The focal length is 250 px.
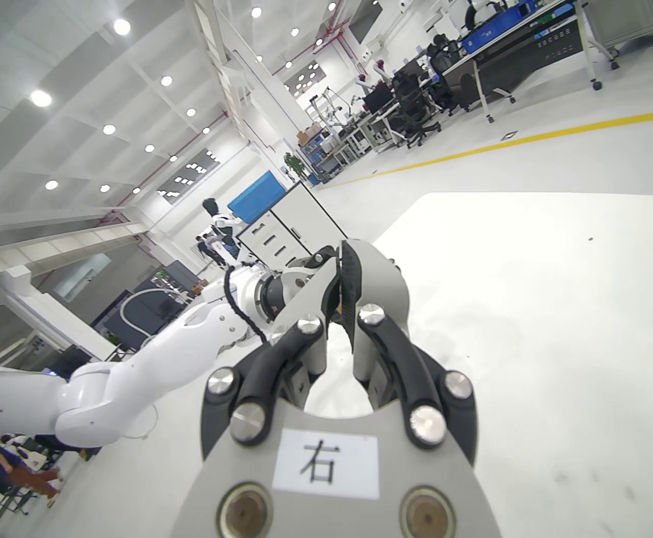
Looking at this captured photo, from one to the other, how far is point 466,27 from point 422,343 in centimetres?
381.5

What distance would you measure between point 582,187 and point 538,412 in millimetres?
1513

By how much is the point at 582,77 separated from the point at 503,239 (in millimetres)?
2758

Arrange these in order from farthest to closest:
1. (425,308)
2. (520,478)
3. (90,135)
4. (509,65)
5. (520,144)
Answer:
1. (90,135)
2. (509,65)
3. (520,144)
4. (425,308)
5. (520,478)

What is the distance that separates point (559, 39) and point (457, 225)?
250.5 cm

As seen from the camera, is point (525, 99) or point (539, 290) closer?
point (539, 290)

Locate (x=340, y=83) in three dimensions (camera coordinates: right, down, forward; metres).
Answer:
(0.135, -4.249, 5.932)

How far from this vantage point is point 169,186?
5664mm

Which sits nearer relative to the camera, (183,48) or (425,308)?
(425,308)

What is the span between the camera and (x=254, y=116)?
564.1cm

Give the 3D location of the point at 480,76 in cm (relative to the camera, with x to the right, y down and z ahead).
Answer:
(148.9, -184.2, 243.2)

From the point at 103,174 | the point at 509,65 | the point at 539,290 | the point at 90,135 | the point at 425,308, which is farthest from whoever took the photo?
the point at 103,174

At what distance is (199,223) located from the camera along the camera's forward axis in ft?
18.82

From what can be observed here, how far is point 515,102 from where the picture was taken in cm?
244.4

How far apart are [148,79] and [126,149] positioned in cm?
153.0

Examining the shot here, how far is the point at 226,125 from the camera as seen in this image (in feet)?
18.83

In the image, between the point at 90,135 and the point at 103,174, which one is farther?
the point at 103,174

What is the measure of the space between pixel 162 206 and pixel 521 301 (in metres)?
6.99

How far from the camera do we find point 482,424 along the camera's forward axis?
0.701ft

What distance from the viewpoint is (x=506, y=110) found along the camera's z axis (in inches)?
96.15

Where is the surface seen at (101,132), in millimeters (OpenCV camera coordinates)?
(-3728, -1958, 3541)

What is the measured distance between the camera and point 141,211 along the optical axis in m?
5.52

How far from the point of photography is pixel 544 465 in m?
0.17
